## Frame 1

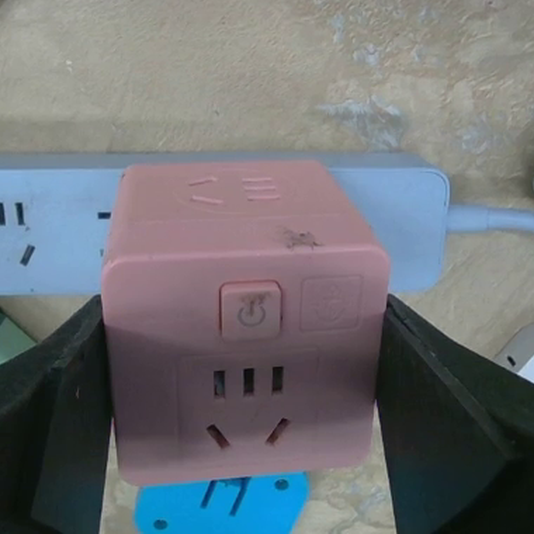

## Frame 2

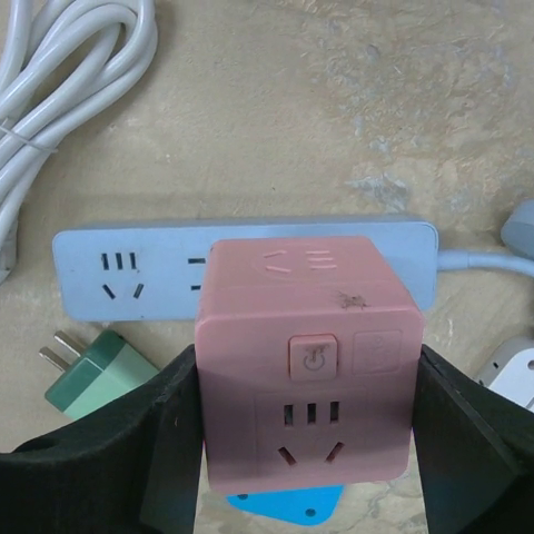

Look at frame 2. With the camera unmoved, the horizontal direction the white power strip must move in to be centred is left.
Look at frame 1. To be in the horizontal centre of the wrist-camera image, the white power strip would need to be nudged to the right.
